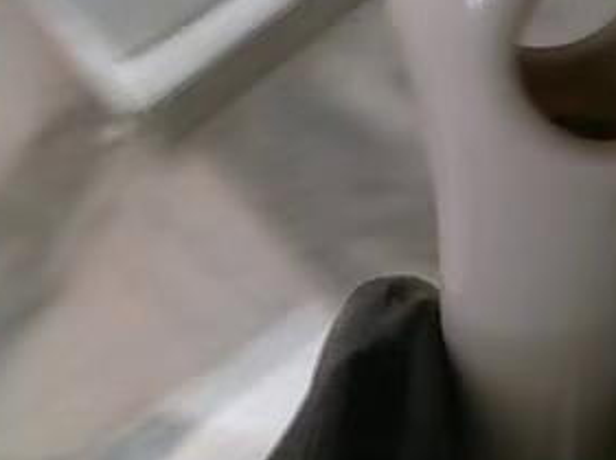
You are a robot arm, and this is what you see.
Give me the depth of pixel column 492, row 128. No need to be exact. 6 centimetres.
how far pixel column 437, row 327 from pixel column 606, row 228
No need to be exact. 2 centimetres.
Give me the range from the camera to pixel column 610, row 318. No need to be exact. 7 centimetres.
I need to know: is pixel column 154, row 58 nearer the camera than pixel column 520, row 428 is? No.
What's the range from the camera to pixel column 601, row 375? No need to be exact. 7 centimetres.
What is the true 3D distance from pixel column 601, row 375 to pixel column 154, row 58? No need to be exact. 57 centimetres.
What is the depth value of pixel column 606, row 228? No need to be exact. 6 centimetres.
